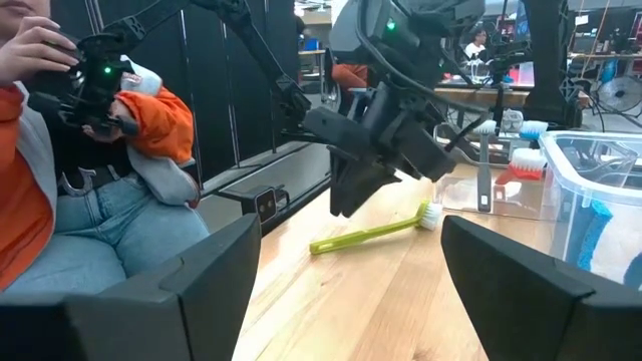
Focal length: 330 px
Input: In 3D, how far are the fingertips from the brush near [348, 240]?
Output: Close to 32.2 centimetres.
